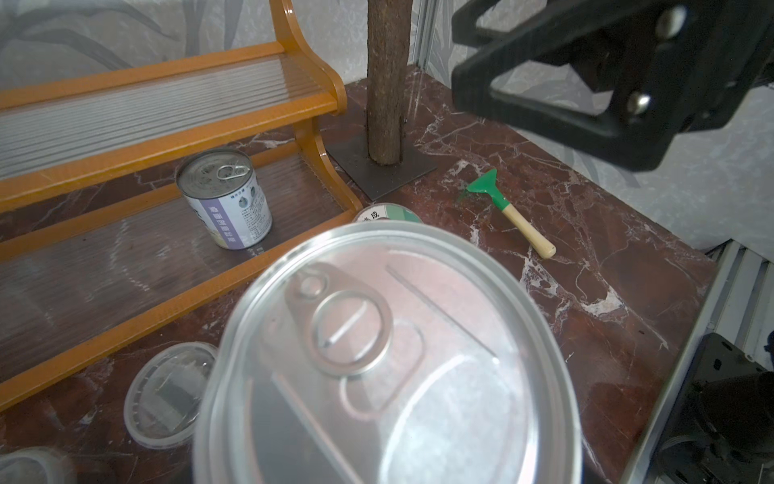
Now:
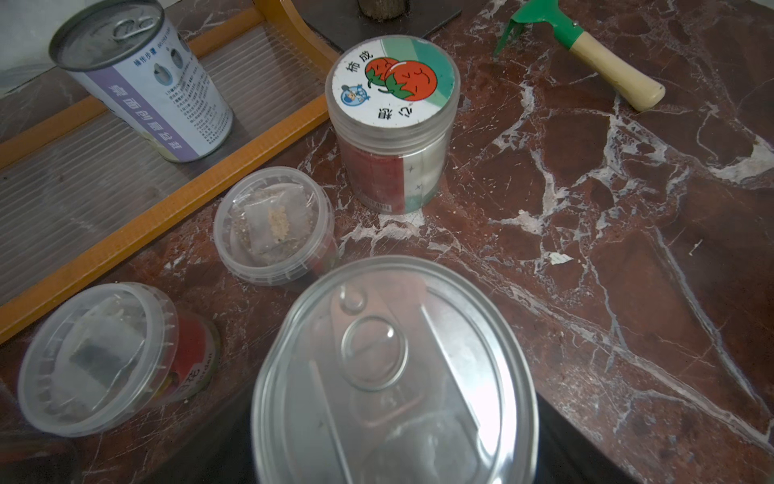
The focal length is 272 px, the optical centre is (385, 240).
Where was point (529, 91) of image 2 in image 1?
[476, 232]
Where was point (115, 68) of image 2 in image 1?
[219, 199]
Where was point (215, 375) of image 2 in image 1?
hidden
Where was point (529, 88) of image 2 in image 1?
[476, 230]
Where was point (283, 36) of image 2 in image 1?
[313, 165]
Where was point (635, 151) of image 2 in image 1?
[538, 285]
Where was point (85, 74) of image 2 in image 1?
[198, 200]
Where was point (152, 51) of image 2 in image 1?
[242, 190]
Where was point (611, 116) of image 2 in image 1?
[526, 258]
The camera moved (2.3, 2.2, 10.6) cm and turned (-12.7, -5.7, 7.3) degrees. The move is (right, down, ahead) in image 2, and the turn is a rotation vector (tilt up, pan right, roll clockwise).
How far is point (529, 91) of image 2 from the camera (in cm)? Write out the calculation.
Same point in image 1: (476, 232)
Lens distortion: small, but non-square pixels can throw off triangulation
Depth by eye ≈ 27.3 cm
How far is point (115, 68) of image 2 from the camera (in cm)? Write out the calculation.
Same point in image 1: (219, 199)
Lens distortion: small, but non-square pixels can throw off triangulation
Depth by eye ≈ 17.3 cm
